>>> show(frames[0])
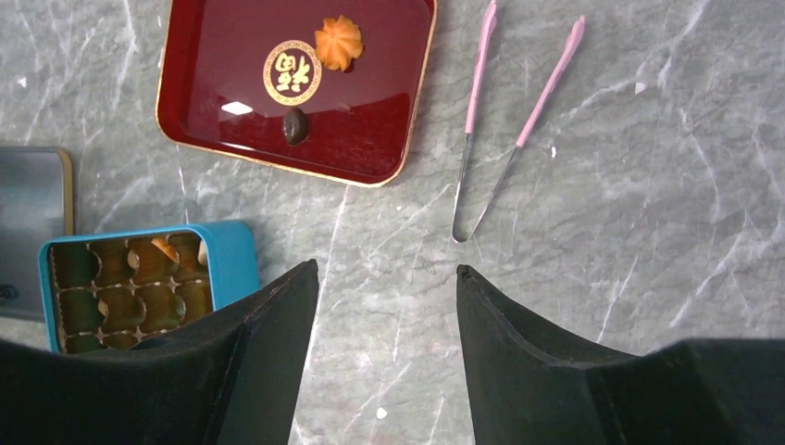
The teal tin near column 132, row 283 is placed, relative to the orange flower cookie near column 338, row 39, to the left in this shot.
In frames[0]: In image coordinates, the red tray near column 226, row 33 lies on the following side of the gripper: left.
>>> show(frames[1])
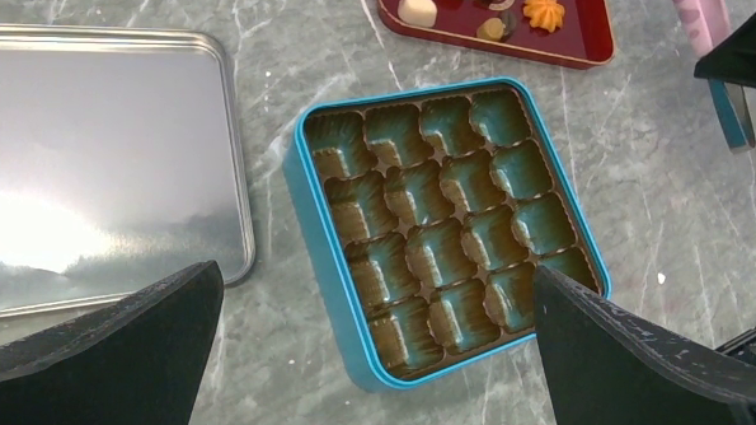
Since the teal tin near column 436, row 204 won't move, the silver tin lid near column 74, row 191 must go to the right in the image to meet it.
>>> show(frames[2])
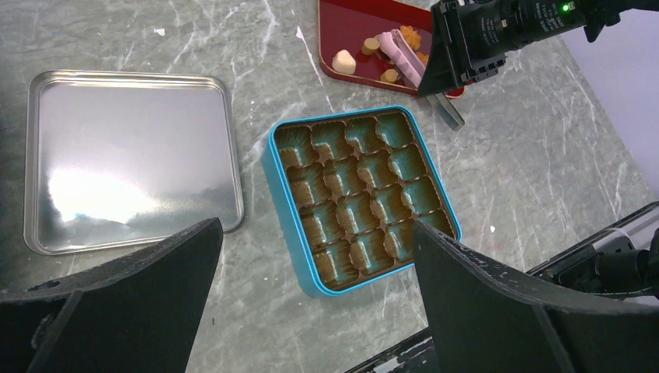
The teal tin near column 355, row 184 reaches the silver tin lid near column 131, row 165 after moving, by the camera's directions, 23.2cm to the left, 1.9cm up and 5.6cm back.
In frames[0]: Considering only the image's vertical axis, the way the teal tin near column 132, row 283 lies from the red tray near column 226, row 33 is down.
